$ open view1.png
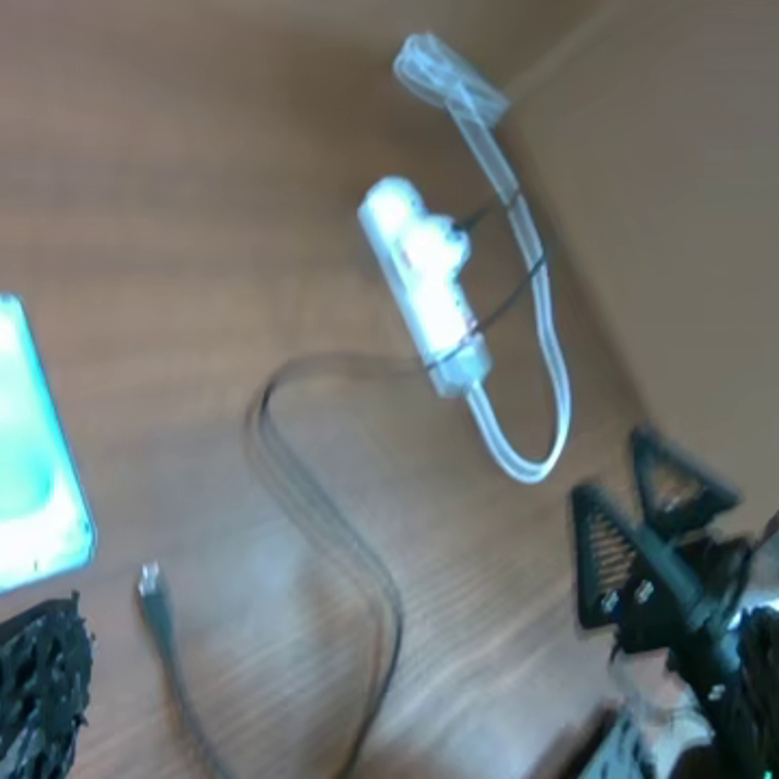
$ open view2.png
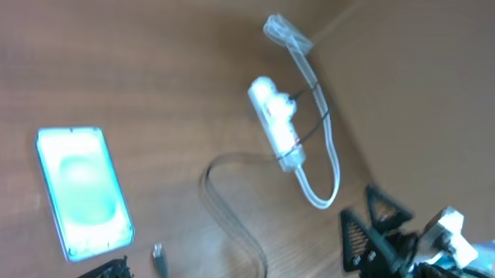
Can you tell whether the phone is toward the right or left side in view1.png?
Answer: Left.
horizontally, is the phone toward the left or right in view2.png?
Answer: Left.
